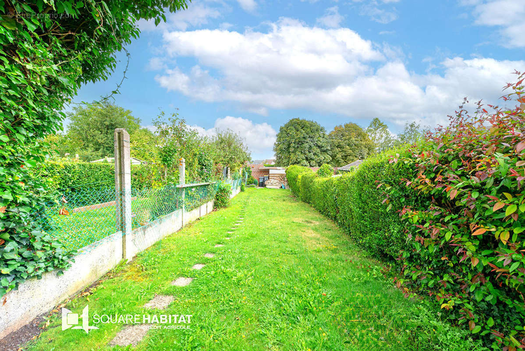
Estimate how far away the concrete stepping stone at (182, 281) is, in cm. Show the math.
Endpoints: (172, 281), (190, 282)
Actual size: about 27.6 cm
Size in the image = sqrt((190 - 172)^2 + (282 - 281)^2) = 18 px
Focal length: about 200 px
Distance from the camera = focal length * actual size / size in the image = 200 * 27.6 / 18 = 306.7 cm
